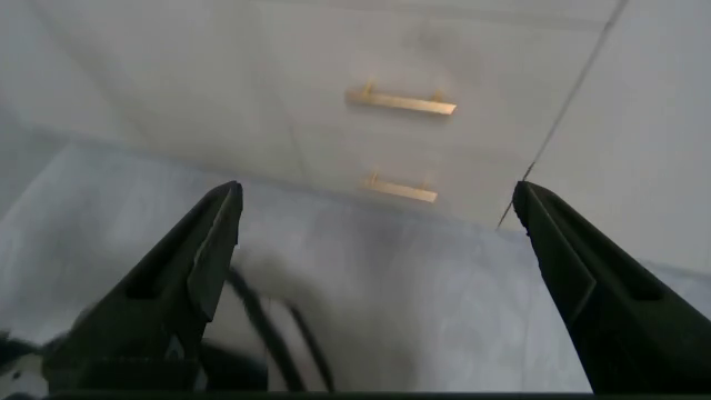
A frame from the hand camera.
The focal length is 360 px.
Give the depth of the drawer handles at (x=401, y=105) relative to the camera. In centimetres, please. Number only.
53.0
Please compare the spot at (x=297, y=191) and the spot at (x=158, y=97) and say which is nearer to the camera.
spot at (x=158, y=97)
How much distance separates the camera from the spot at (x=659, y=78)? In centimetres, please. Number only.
40.2
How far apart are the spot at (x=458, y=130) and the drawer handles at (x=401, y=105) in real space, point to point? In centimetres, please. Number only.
10.2
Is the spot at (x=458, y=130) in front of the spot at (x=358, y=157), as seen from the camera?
yes
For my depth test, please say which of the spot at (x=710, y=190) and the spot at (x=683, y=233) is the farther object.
spot at (x=683, y=233)
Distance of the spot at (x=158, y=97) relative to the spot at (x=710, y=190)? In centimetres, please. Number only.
95.3
